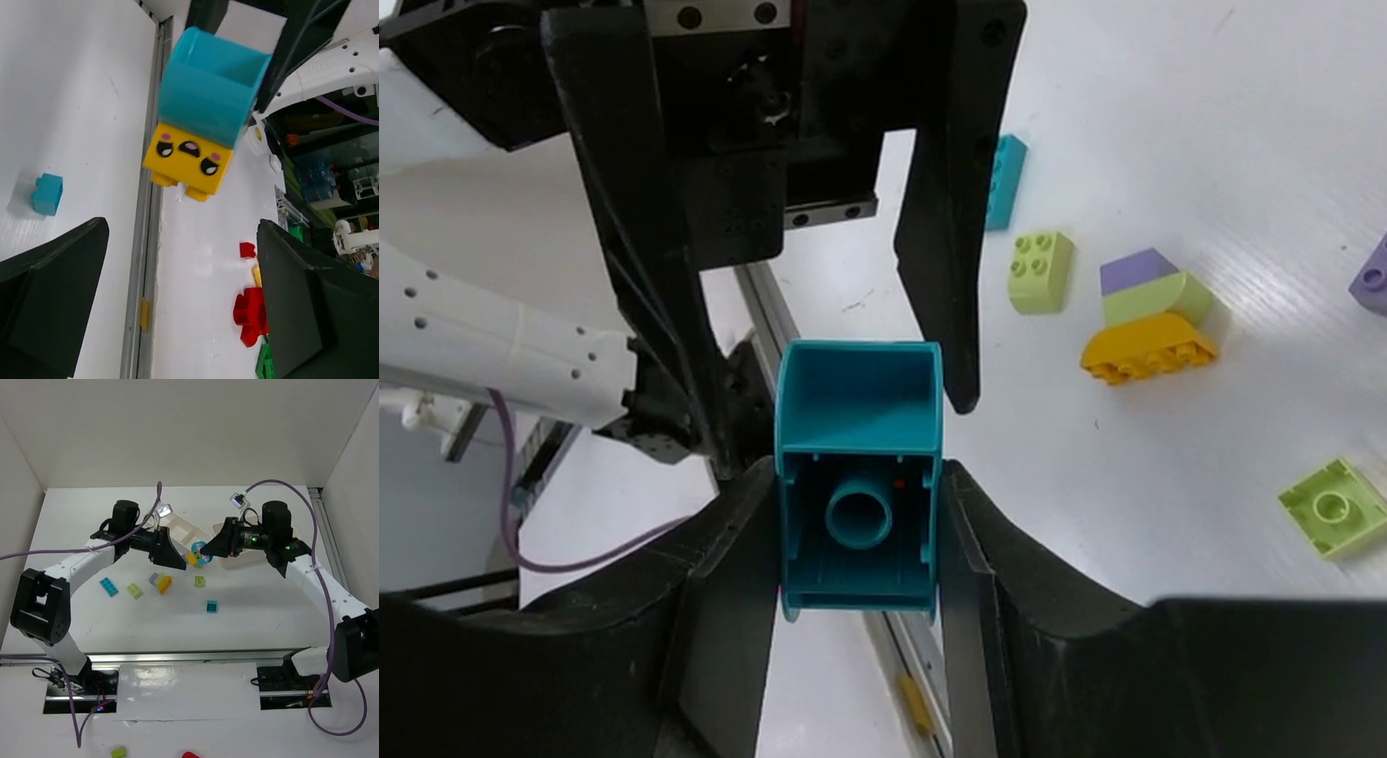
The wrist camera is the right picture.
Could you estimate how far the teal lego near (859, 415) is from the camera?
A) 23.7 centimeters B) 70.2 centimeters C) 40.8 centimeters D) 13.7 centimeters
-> D)
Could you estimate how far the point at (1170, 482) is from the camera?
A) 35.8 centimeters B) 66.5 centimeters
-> A)
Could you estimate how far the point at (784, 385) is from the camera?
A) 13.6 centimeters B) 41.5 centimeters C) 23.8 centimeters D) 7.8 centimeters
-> A)
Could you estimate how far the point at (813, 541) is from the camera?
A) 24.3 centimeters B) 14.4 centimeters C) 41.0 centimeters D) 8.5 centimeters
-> B)
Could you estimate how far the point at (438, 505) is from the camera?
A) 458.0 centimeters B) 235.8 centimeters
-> B)
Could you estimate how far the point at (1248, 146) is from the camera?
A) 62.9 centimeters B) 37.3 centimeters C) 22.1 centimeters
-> B)
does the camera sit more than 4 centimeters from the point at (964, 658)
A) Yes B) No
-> A)
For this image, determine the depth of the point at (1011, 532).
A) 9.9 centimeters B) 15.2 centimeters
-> A)
